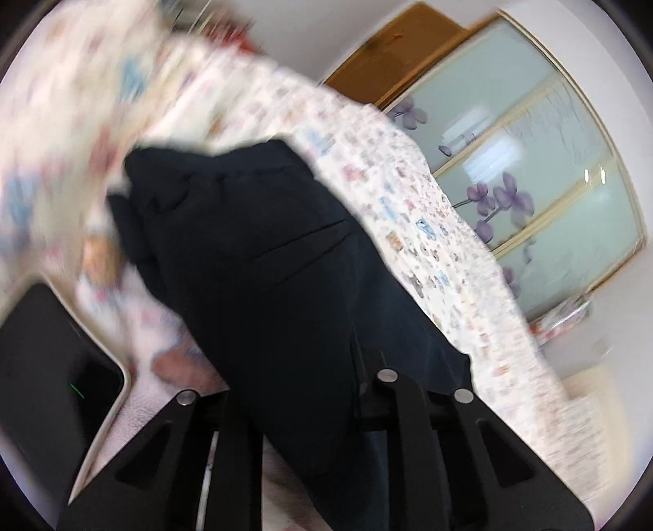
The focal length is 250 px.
> Give me the depth of the point at (358, 66).
221.3 cm
> From the camera's point of view, which is nearer: the point at (420, 208) or the point at (348, 132)?
The point at (348, 132)
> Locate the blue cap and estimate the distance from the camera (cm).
I'd need a view that shows the blue cap, and this one doesn't.
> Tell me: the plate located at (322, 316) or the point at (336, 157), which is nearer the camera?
I'd need a view that shows the plate, and this one doesn't.
